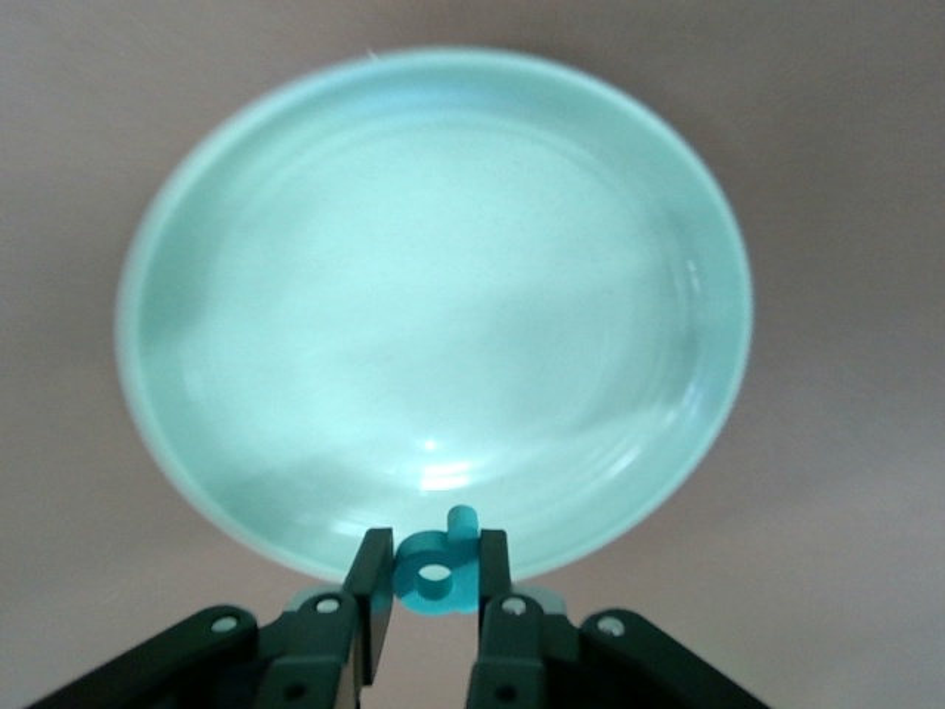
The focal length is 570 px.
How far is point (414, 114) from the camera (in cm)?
16.1
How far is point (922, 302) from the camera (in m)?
0.22
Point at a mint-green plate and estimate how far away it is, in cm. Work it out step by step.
Pixel: (445, 279)
Endpoints: (118, 316), (749, 311)
Size in pixels = √((749 - 118)² + (316 - 311)²) = 631 px
Real size ≈ 21.0 cm
Distance from the camera = focal length · real size / size in pixels = 570 · 21.0 / 631 = 19.0 cm
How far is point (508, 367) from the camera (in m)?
0.21
